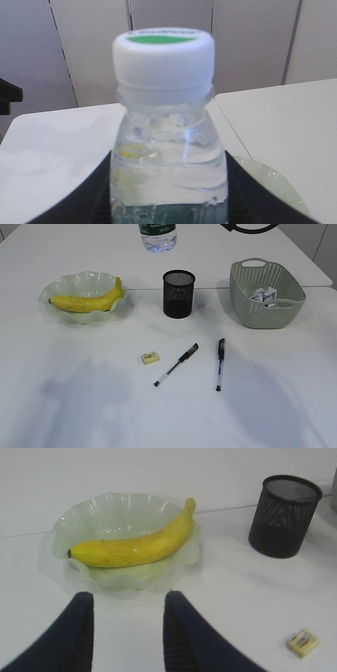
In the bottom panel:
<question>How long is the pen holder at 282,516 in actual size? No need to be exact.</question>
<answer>About 13 cm.</answer>
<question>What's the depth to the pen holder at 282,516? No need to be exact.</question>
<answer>About 50 cm.</answer>
